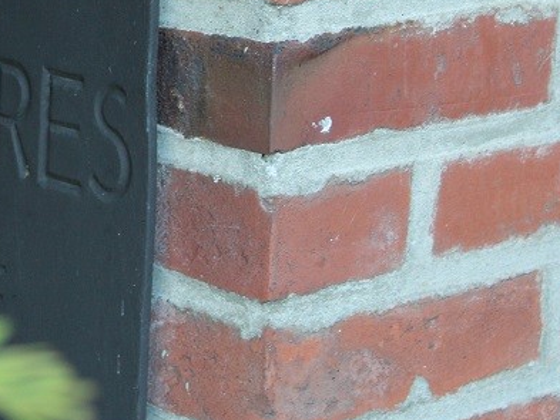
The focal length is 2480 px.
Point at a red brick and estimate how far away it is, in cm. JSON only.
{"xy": [346, 81], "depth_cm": 141.4}
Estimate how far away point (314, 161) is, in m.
1.41
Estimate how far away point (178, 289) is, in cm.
145.4
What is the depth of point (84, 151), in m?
1.45
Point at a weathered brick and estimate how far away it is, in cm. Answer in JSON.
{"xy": [342, 360], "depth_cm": 144.4}
